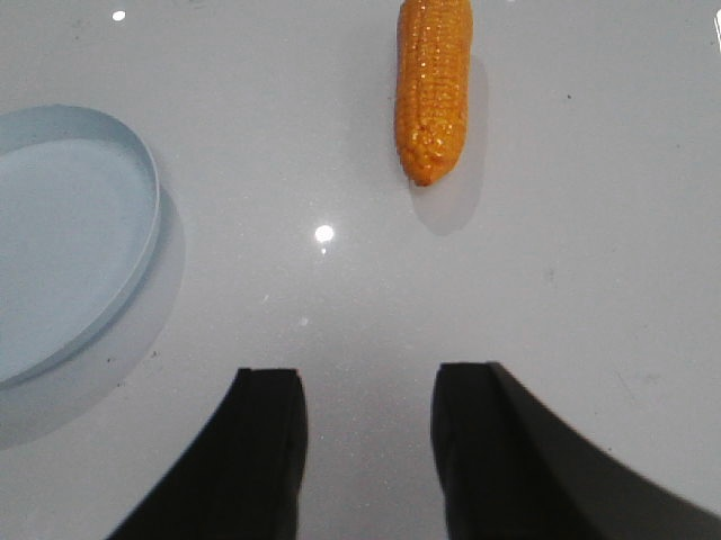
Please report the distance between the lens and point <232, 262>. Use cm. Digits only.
30.1
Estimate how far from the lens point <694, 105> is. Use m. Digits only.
0.315
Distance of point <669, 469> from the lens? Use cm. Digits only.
22.7
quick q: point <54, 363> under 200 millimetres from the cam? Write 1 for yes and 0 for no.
0
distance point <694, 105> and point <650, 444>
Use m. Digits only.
0.196
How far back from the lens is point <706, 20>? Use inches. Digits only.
13.6
